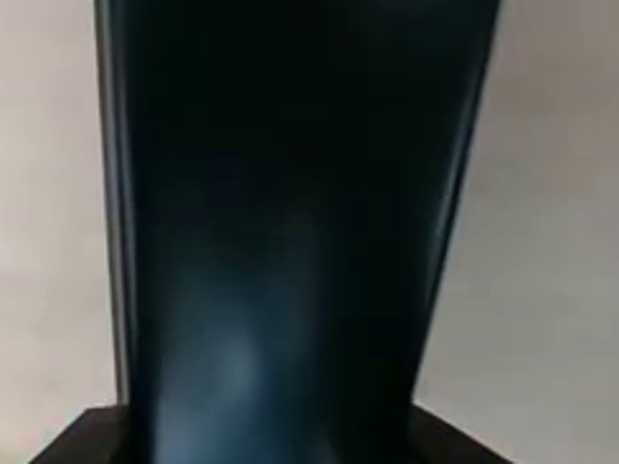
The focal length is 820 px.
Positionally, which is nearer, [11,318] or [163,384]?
[163,384]

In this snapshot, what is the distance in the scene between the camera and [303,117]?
0.070 meters

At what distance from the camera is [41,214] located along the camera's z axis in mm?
139

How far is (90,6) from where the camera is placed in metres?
0.123

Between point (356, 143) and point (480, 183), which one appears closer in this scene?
point (356, 143)

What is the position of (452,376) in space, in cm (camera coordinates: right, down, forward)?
(2.3, 2.4, 14.3)

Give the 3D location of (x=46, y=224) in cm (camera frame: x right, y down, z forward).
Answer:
(-4.6, -0.1, 14.0)

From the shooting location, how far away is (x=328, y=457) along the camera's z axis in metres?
0.088

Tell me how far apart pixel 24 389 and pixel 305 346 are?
0.097 metres

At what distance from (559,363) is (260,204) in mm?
83

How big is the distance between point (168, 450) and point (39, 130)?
0.068m

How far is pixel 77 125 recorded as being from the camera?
0.131 m

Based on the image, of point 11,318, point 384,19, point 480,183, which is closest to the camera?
point 384,19

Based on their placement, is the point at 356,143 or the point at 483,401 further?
the point at 483,401

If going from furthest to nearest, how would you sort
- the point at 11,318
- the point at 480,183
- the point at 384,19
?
the point at 11,318 → the point at 480,183 → the point at 384,19

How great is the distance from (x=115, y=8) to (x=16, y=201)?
8.2 cm

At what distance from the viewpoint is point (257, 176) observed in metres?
0.072

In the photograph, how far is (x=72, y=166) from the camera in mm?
134

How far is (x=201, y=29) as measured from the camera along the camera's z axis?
2.62 inches

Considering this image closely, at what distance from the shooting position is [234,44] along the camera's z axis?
6.7 centimetres

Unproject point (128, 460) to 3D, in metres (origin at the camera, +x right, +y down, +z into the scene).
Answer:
(-0.019, 0.024, 0.085)

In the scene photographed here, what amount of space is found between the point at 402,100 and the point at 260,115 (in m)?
0.012
